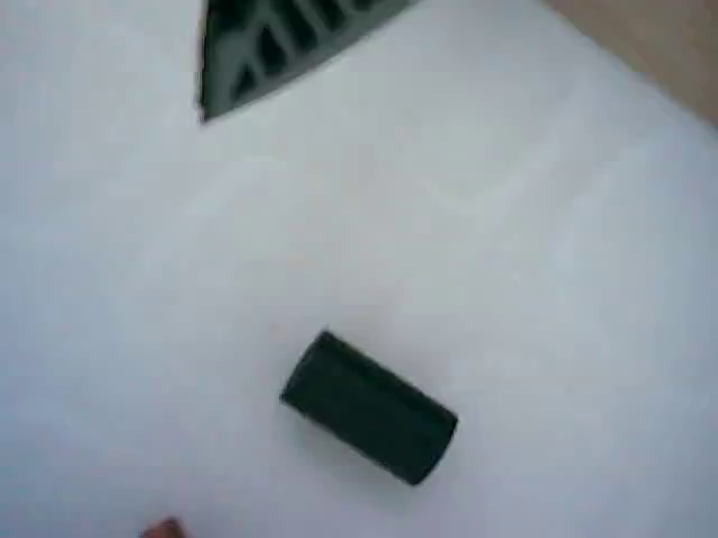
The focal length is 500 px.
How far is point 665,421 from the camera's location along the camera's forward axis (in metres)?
0.275

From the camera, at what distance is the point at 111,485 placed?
0.848ft

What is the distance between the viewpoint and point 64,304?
0.818 feet

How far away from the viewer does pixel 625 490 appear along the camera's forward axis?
0.908ft

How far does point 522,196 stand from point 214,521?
231 millimetres

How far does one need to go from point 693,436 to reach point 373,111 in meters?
0.246

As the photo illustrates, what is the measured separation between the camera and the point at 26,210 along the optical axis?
0.804ft

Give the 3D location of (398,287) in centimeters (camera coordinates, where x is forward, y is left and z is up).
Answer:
(26.0, -1.4, -0.9)

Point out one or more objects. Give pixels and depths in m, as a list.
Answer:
- sleeve (368, 406): 0.223 m

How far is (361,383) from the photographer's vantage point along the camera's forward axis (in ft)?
0.727

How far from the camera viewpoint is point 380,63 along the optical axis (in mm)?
250

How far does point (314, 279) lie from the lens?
0.841 feet

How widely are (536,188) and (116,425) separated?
245mm

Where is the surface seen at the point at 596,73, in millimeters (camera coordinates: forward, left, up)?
(256, -113, 99)

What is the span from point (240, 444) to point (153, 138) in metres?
0.159
